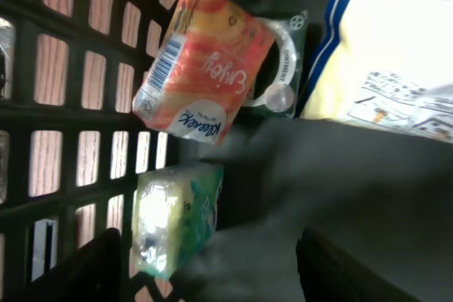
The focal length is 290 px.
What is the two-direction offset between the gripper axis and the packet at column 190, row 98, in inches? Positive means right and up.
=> -0.3, 1.1
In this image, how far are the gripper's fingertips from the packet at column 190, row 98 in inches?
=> 3.1
